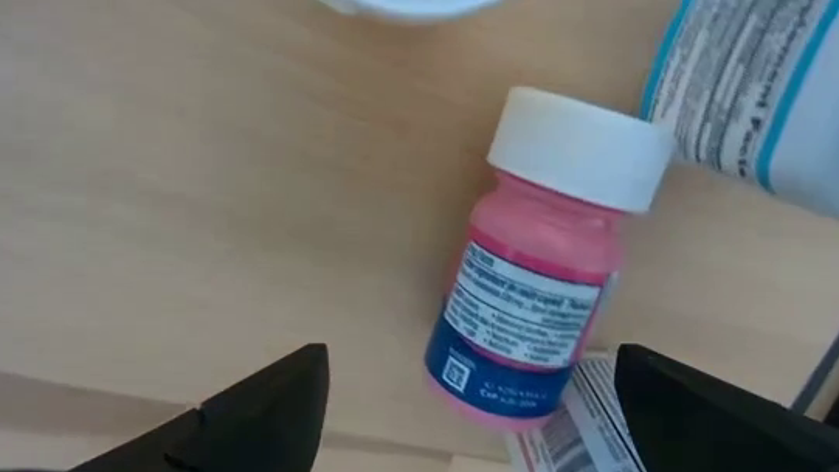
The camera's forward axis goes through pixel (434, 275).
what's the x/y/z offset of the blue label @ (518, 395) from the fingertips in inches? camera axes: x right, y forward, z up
0.4, 0.4, -0.4
